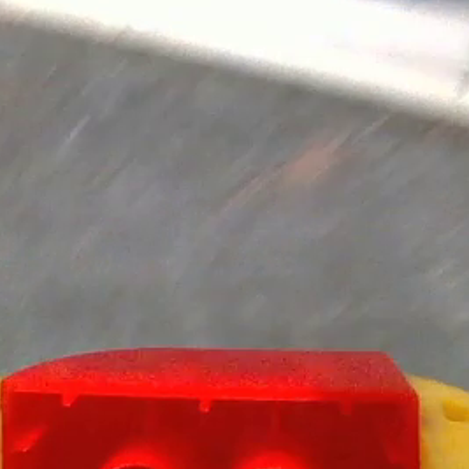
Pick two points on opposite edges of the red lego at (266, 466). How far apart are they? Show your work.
True size ≈ 4.2 cm
Edges: (4, 466), (418, 466)
Size in the image = 418 - 4 = 414 px
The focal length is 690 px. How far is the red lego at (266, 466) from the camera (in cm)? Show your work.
Distance from the camera = focal length · true size / size in the image = 690 · 4.2 / 414 = 7.0 cm
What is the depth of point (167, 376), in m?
0.08
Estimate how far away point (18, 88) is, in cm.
25.0
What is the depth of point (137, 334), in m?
0.22
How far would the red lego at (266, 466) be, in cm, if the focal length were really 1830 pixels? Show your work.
Distance from the camera = focal length · true size / size in the image = 1830 · 4.2 / 414 = 18.6 cm
